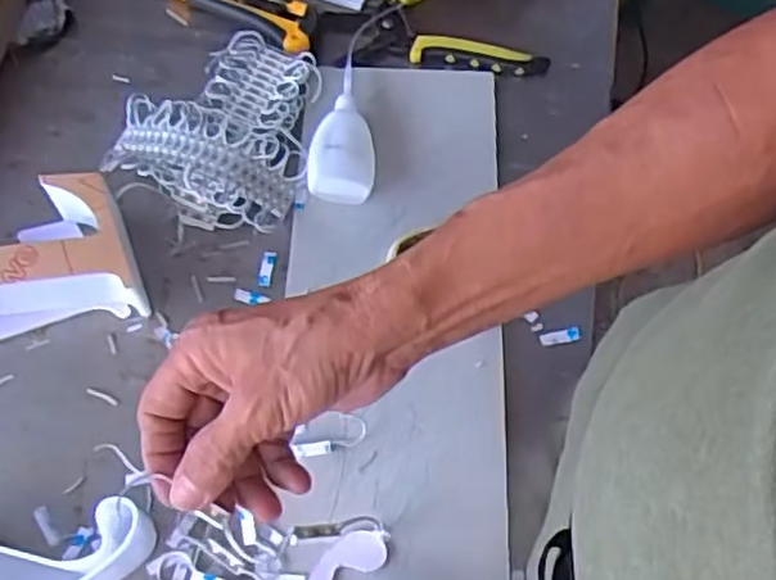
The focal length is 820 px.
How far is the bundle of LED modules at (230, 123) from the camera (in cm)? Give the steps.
Edge pixels: (257, 32), (182, 222)
Actual span: about 14.3 cm
Apparent span = sqrt((257 - 182)^2 + (222 - 32)^2) = 204 px
Depth = focal length * actual span / apparent span = 820 * 14.3 / 204 = 57.5 cm
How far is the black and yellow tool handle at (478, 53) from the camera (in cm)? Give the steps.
Edge pixels: (409, 48), (550, 64)
Actual span: about 10.6 cm
Apparent span = sqrt((550 - 409)^2 + (64 - 48)^2) = 142 px
Depth = focal length * actual span / apparent span = 820 * 10.6 / 142 = 61.2 cm
